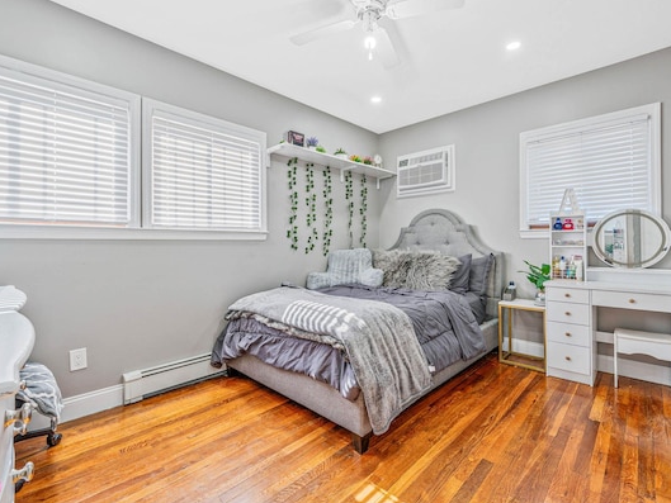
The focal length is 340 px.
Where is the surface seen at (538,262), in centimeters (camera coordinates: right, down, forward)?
(195, 11, 309)

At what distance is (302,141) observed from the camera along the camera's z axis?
339 cm

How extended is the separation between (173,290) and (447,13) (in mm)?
2751

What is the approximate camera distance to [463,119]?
3.61m

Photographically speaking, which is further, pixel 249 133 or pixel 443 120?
pixel 443 120

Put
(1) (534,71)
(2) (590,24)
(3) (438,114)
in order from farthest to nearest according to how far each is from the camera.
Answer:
(3) (438,114) > (1) (534,71) > (2) (590,24)

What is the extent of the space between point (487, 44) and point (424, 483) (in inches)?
113

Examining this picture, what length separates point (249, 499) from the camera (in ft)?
5.02

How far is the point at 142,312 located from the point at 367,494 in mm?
1969

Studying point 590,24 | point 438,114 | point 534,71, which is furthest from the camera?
point 438,114

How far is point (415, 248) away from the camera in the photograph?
12.7 feet

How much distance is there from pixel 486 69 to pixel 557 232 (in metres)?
1.54

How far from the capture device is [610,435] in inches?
72.1

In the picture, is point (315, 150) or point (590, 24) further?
point (315, 150)

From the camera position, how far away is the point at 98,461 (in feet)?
6.03

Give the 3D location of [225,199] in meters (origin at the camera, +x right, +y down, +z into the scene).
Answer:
(-0.95, -0.45, 3.01)

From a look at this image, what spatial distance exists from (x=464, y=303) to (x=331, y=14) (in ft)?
7.89

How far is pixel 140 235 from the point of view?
253 cm

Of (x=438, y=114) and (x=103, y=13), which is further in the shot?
(x=438, y=114)

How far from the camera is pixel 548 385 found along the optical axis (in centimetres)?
250

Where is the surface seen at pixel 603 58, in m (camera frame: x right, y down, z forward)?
(2.17, -1.56, 2.57)

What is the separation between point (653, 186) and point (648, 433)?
1836 millimetres

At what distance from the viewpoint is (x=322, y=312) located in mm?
2128
